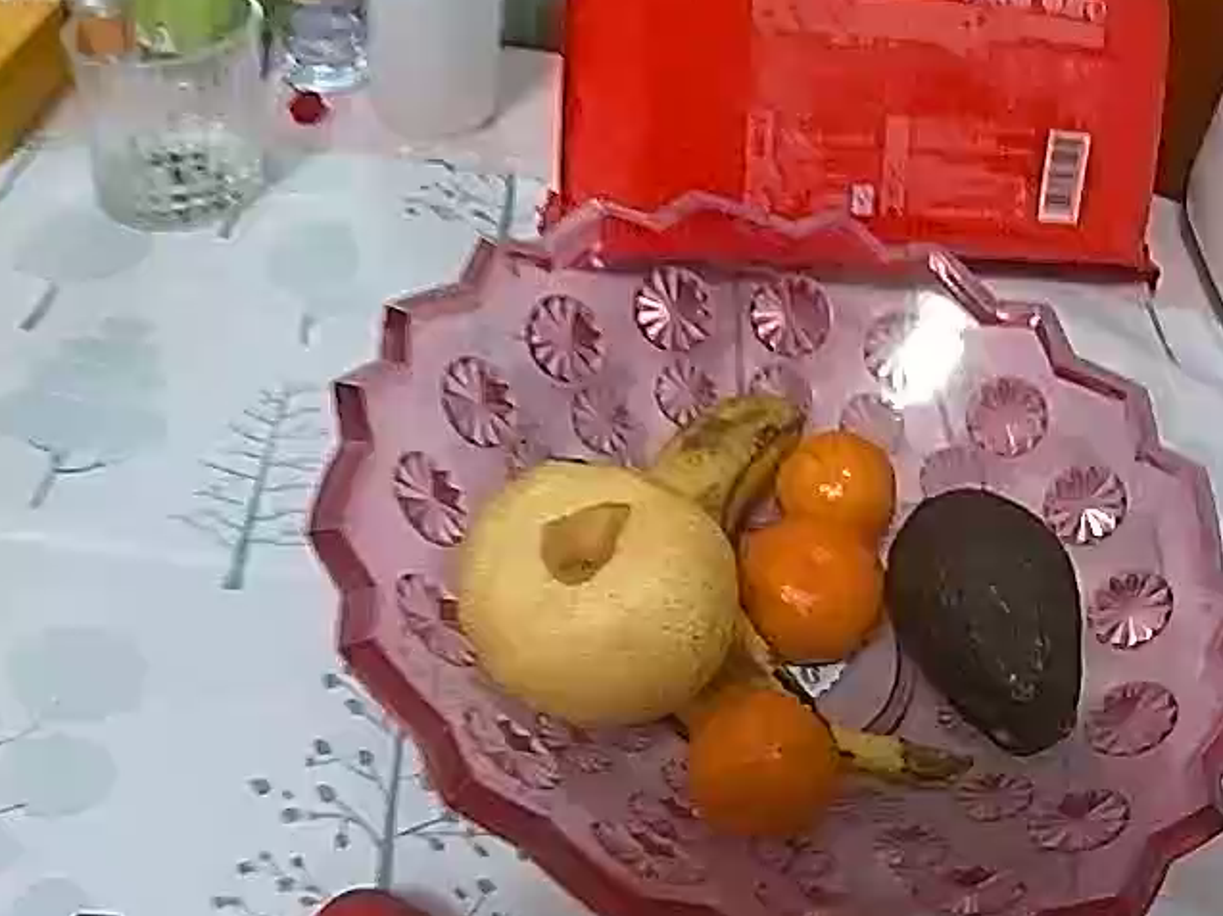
When the wrist drifts left in the image from above the yellow pear, is it going away from or toward the dark avocado? away from
Imagine a barrier running down the right edge of the frame. Which would be nearer to it sideways, the dark avocado or the yellow pear? the dark avocado
